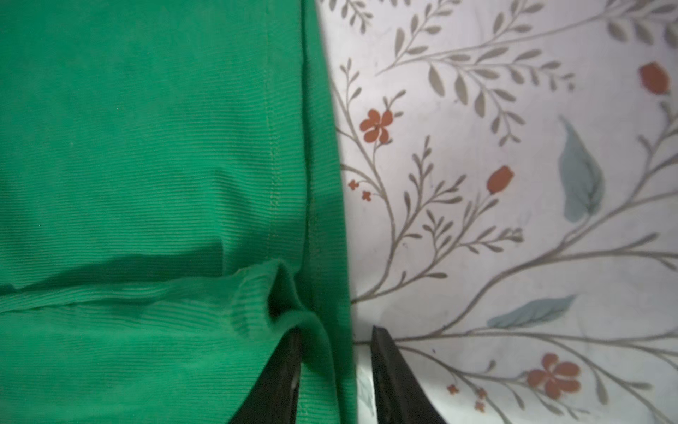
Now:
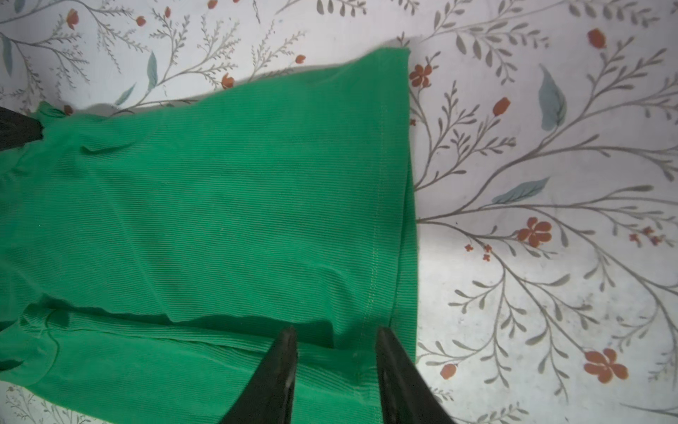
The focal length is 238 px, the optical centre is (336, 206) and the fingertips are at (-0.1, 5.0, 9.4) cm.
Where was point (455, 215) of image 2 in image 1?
[432, 339]
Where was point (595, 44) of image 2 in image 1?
[652, 87]
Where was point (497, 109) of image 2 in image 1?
[493, 183]
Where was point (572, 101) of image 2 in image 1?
[613, 177]
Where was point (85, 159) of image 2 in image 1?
out of view
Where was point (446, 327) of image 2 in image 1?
out of view
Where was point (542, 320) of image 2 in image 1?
out of view
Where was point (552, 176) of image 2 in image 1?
[582, 294]
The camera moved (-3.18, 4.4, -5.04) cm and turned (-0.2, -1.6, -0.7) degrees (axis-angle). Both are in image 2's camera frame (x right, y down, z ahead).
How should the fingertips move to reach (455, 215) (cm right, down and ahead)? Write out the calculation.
Match in image 1: (432, 339)
Lens distortion: small
Corrected for the turn = (432, 339) rotated by (0.2, 1.6, 0.7) degrees = (438, 341)
Disparity in y = 341 - 215 = 126 px
Pixels from centre = 341 - 206 = 135 px
Depth = (focal length · move down - pixels from centre · move ahead) / disparity = (238 · 4.4 - 135 · (-5.04)) / 126 = (1047.2 - (-680.4)) / 126 = 1727.6 / 126 = 13.7 cm
Right of the camera = (x - centre x) · depth / focal length = (455 - 336) · 13.7 / 238 = 6.8 cm
Down from the camera = (y - centre y) · depth / focal length = (215 - 206) · 13.7 / 238 = 0.5 cm
Offset = (right, down, depth) - fingertips = (6.8, 0.5, 13.7) - (-0.1, 5.0, 9.4) = (6.9, -4.5, 4.3) cm
Between the fingers? no
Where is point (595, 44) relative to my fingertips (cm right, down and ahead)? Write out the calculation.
Match in image 1: (652, 87)
Lens distortion: small
Corrected for the turn = (652, 87) rotated by (0.2, 1.6, 0.7) degrees = (673, 85)
Disparity in x = 673 - 595 = 78 px
Pixels from centre = 673 - 336 = 337 px
Depth = (focal length · move right - pixels from centre · move ahead) / disparity = (238 · (-3.18) - 337 · (-5.04)) / 78 = (-756.84 - (-1698.48)) / 78 = 941.64 / 78 = 12.1 cm
Right of the camera ≈ 13.3 cm
Down from the camera ≈ -7.8 cm
Offset = (right, down, depth) - fingertips = (13.3, -7.8, 12.1) - (-0.1, 5.0, 9.4) = (13.4, -12.8, 2.7) cm
Between the fingers? no
